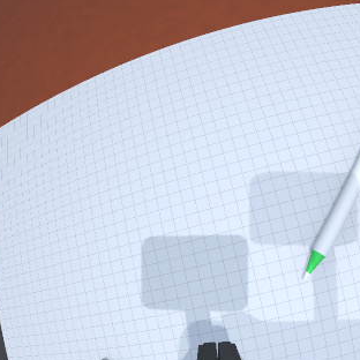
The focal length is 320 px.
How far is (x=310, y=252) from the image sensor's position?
7.21 inches

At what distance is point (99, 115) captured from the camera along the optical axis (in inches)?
10.13

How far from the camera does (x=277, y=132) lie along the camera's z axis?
211 mm

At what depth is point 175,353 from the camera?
7.42 inches

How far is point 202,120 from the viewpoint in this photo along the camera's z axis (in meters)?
0.23

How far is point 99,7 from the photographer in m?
1.36

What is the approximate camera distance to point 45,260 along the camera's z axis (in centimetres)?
23.7

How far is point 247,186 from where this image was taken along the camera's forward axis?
0.21 m
